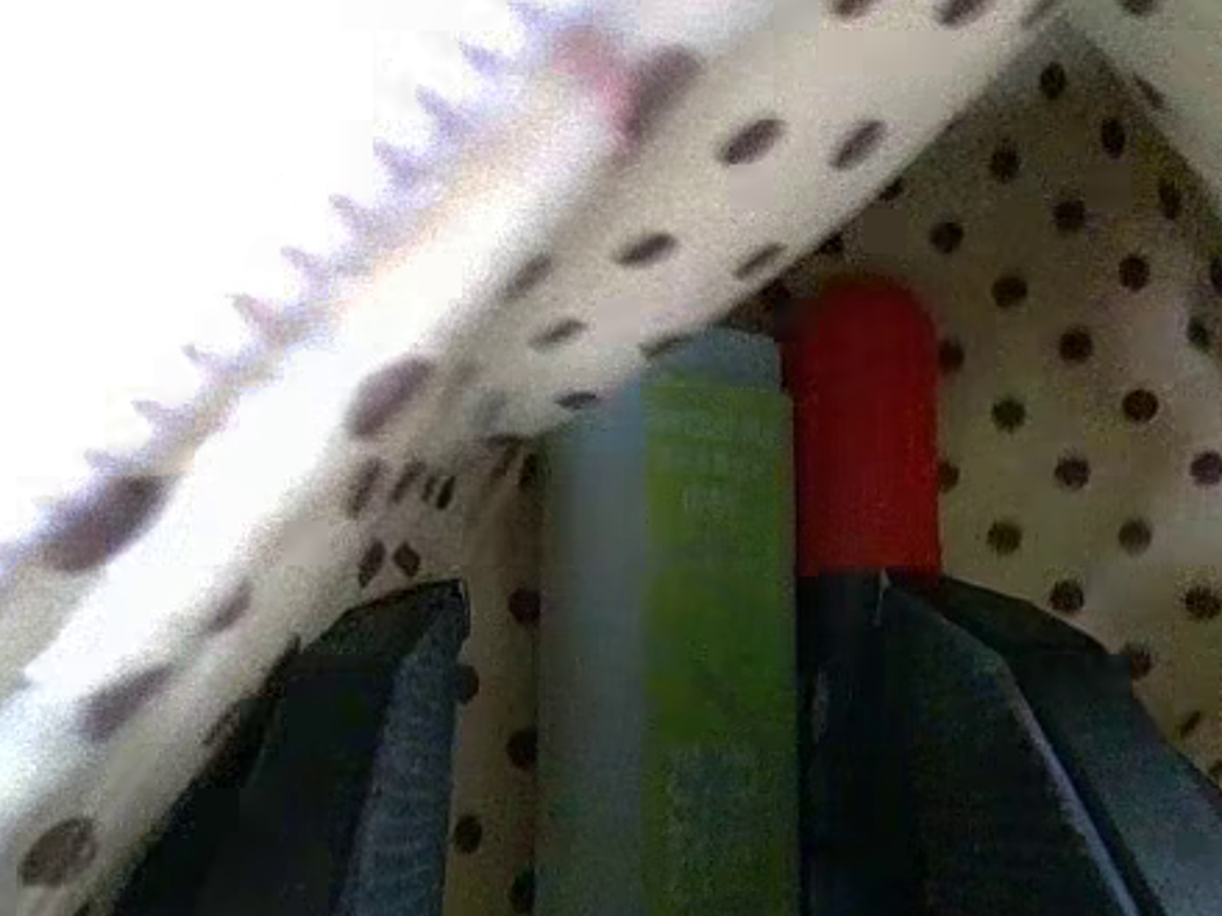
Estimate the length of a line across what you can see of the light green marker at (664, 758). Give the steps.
Actual size ≈ 2.5 cm
Edges: (538, 758), (797, 758)
Size in pixels = 797 - 538 = 259 px
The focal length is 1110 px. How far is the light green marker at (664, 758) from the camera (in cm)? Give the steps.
Distance from the camera = focal length * actual size / size in pixels = 1110 * 2.5 / 259 = 10.7 cm
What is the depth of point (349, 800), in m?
0.06
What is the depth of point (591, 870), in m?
0.10
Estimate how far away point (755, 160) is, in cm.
7.2
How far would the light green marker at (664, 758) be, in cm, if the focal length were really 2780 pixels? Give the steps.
Distance from the camera = focal length * actual size / size in pixels = 2780 * 2.5 / 259 = 26.8 cm
